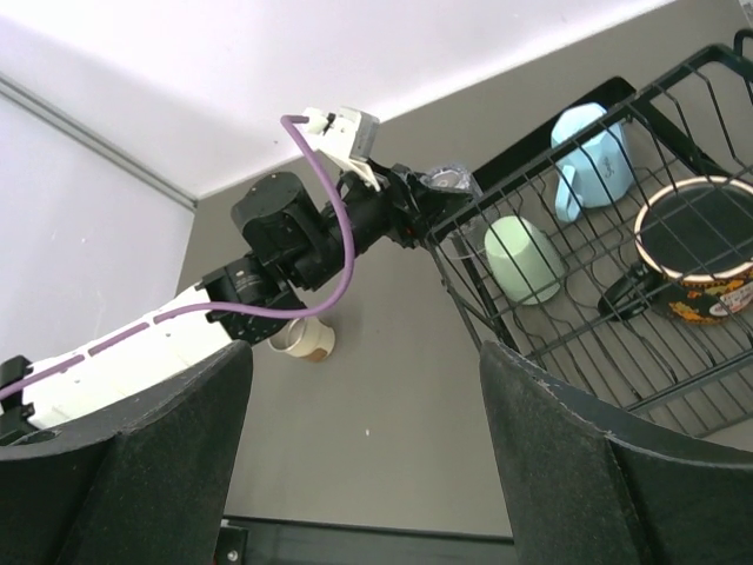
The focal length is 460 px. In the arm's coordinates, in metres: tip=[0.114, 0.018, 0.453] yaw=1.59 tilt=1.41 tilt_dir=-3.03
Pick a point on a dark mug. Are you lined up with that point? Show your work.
Dark mug: at (691, 247)
Going straight down, the gripper lands at: (587, 482)
Offset right in the image ≈ 0.140 m
Offset up in the image ≈ 0.166 m
Image right, in the arm's axes = (cos(yaw), sin(yaw)) = (cos(1.59), sin(1.59)) = (-0.019, 1.000)
Image up, in the arm's axes = (-sin(yaw), cos(yaw)) = (-1.000, -0.019)
Move = offset right · image right + offset up · image up = 0.140 · (-0.019, 1.000) + 0.166 · (-1.000, -0.019) = (-0.169, 0.137) m
Target = tip + move = (0.114, 0.018) + (-0.169, 0.137) = (-0.055, 0.155) m
Distance to move = √((-0.169)² + 0.137²) = 0.218 m
Lined up (within 0.02 m)? 0.218 ≥ 0.02, so no
